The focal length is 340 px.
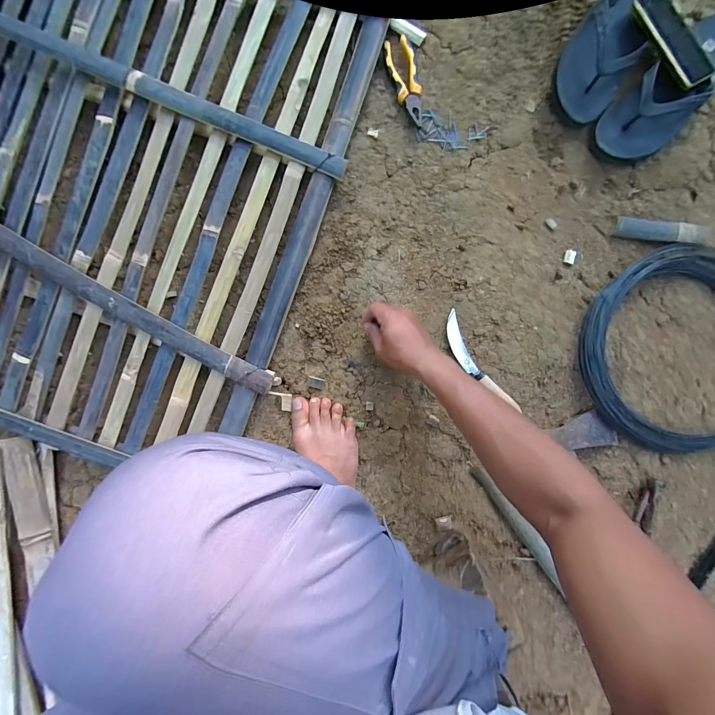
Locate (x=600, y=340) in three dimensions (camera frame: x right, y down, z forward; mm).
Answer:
(390, -26, 547)

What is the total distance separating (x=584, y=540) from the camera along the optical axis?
0.881 feet

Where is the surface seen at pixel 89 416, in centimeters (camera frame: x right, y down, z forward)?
(-45.9, 10.1, 57.4)

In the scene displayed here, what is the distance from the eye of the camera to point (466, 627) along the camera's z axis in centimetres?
33.1

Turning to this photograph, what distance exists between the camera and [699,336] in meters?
0.584

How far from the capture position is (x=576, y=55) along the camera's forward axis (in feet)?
1.815

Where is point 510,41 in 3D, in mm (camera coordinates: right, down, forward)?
(265, -547, 594)

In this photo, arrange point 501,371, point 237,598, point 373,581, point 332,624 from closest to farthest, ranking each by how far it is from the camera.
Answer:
point 237,598, point 332,624, point 373,581, point 501,371

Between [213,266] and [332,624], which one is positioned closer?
[332,624]

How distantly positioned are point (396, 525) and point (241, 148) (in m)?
0.689

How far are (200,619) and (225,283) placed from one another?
1.671 feet

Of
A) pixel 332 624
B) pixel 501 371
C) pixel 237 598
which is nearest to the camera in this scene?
pixel 237 598

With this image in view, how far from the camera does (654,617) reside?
200 millimetres

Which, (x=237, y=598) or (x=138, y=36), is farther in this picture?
(x=138, y=36)

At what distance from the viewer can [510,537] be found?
0.569 m

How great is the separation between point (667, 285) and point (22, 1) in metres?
1.246

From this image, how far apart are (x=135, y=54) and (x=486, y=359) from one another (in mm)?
800

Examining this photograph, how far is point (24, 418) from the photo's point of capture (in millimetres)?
572

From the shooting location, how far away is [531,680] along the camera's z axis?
21.71 inches

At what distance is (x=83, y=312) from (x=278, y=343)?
0.337m

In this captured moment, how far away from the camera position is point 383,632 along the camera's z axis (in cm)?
20.7

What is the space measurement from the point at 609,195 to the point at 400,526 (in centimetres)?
68.5
